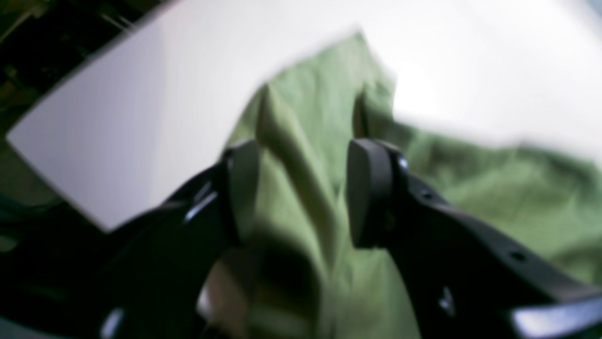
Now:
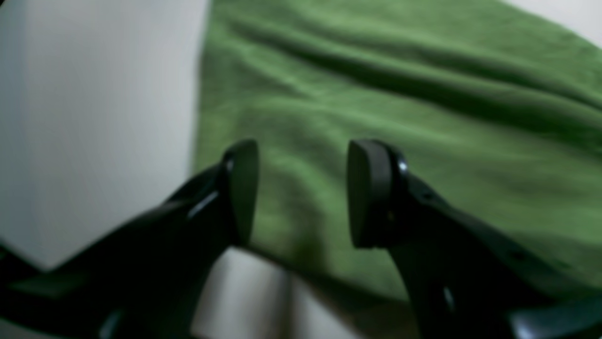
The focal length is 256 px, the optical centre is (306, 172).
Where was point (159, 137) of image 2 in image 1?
hidden
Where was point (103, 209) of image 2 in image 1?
hidden
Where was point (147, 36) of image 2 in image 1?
[246, 95]
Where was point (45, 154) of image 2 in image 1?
[162, 163]
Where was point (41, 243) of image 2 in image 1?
hidden
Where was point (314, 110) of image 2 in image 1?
hidden
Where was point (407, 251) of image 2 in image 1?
on the gripper
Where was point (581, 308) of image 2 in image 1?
on the gripper
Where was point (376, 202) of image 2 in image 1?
on the gripper
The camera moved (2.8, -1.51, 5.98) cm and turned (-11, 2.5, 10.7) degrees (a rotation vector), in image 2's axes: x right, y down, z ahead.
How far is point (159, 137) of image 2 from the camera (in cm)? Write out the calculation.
Match in image 1: hidden, so can't triangulate
Depth by eye ≈ 18.2 cm
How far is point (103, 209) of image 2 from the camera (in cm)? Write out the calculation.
Match in image 1: hidden, so can't triangulate
Depth by eye ≈ 16.7 cm
